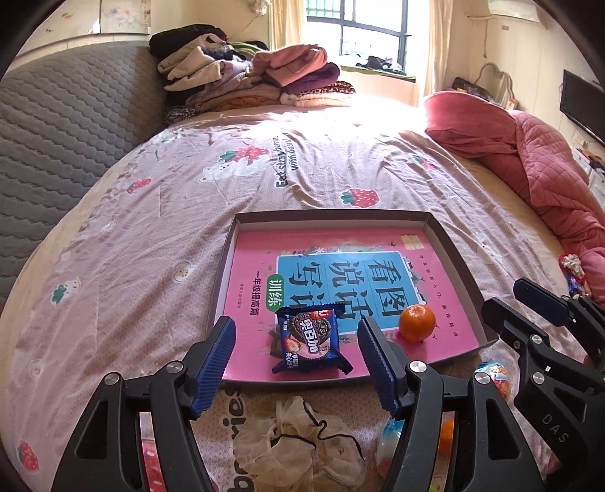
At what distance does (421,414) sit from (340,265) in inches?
9.37

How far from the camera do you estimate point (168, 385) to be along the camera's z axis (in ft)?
0.206

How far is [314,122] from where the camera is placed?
0.657 m

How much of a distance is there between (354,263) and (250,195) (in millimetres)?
219

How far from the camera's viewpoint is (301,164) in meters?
0.465

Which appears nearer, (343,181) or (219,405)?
(219,405)

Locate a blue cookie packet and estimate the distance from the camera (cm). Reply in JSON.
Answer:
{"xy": [308, 339], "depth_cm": 19.6}

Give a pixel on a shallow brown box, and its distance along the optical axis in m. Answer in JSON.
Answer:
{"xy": [439, 229], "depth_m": 0.303}

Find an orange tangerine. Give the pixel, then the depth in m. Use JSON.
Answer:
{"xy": [417, 323], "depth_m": 0.199}

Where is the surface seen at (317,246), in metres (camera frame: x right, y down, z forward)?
(0.024, -0.017, 0.311)

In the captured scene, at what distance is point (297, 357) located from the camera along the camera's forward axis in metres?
0.183

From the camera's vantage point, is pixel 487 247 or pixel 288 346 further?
pixel 487 247

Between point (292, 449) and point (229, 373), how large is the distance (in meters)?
0.101

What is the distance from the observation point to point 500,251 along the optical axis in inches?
12.02

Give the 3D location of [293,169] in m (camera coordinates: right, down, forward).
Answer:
(-0.012, -0.181, 0.448)

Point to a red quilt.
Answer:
[529, 159]

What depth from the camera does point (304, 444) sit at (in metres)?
0.121

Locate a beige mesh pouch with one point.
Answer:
(299, 443)

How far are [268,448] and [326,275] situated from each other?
19.8 centimetres

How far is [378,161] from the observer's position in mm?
483

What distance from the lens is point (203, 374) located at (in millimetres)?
74

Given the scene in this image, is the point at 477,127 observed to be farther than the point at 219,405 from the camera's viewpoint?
Yes
